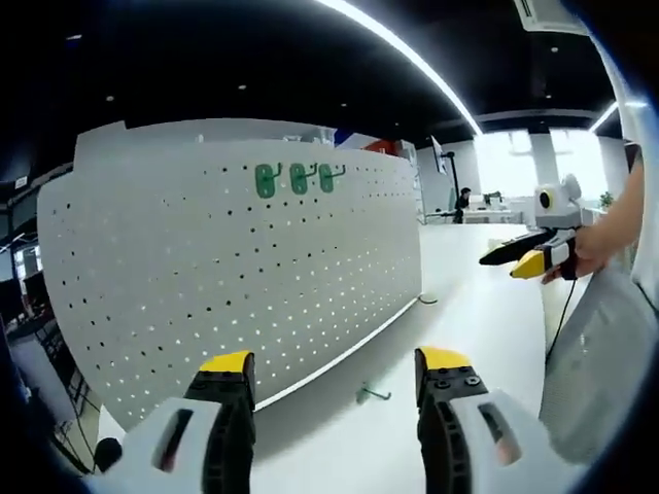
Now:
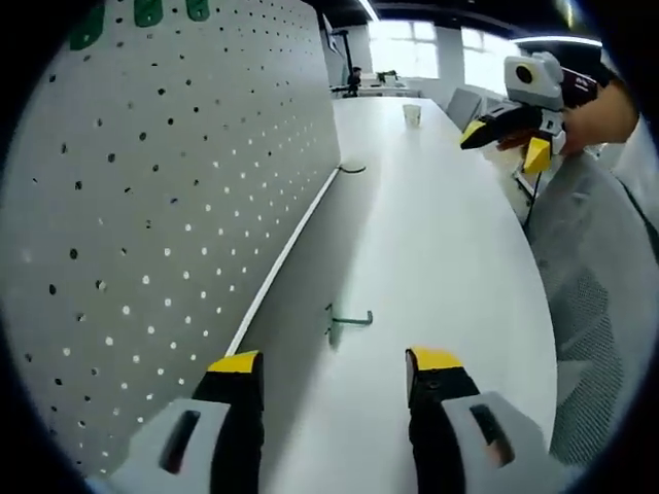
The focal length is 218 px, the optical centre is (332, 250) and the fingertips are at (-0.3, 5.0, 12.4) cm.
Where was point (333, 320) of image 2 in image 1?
[364, 390]
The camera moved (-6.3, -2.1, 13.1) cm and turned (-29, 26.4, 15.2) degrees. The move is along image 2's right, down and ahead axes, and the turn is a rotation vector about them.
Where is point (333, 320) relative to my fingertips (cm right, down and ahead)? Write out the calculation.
Match in image 1: (364, 390)
Lens distortion: too large to triangulate
Depth ≈ 20.6 cm
Right of the camera ≈ 0.1 cm
Down from the camera ≈ 6.8 cm
From the fingertips = (right, down, depth) − fingertips = (0.1, 6.8, 20.6) − (-0.3, 5.0, 12.4) = (0.4, 1.8, 8.2) cm
Would the fingertips close on that exact spot? no
